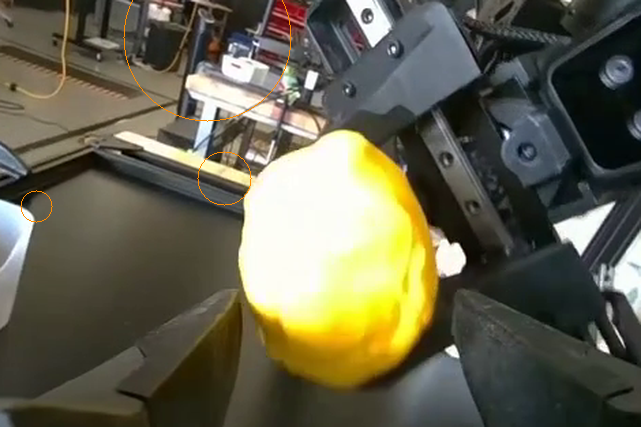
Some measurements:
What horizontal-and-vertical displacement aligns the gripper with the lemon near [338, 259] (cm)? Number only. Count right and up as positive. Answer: [-0.4, +1.6]
